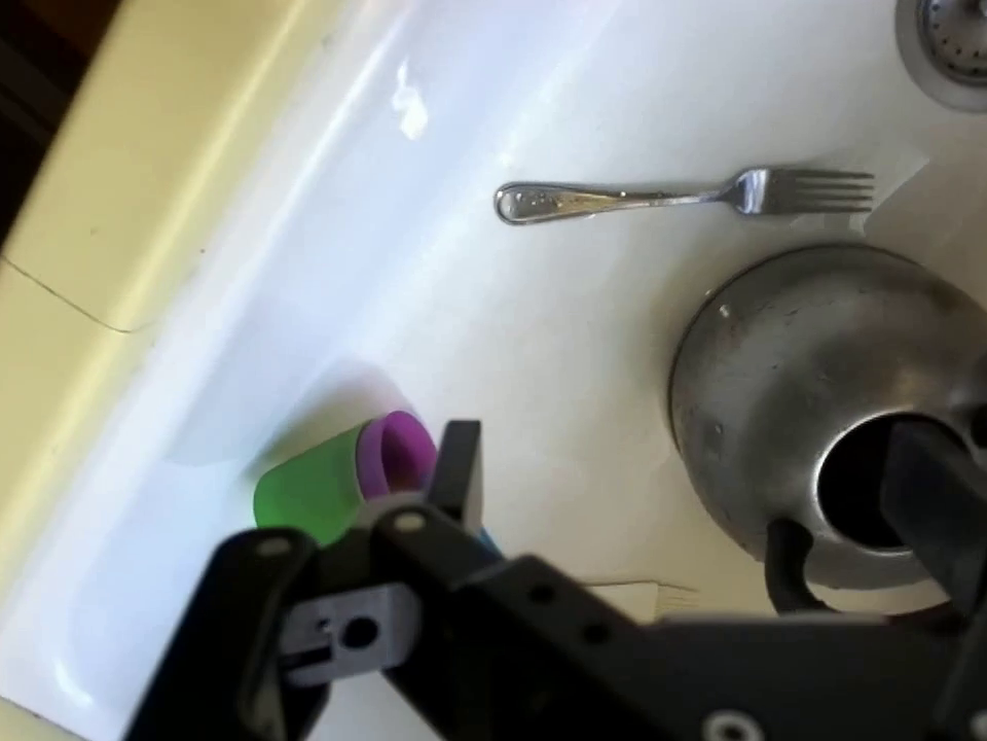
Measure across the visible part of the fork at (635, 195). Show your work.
Real span ≈ 22.0 cm
Opposite edges: (493, 201), (873, 187)
Span in the image = sqrt((873 - 493)^2 + (201 - 187)^2) = 380 px
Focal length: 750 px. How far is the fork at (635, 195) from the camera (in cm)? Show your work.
Depth = focal length * real span / span in the image = 750 * 22.0 / 380 = 43.4 cm
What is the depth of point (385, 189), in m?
0.440
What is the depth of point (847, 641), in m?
0.093
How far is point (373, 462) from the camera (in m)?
0.431
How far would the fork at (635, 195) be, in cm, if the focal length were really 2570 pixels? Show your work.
Depth = focal length * real span / span in the image = 2570 * 22.0 / 380 = 148.8 cm
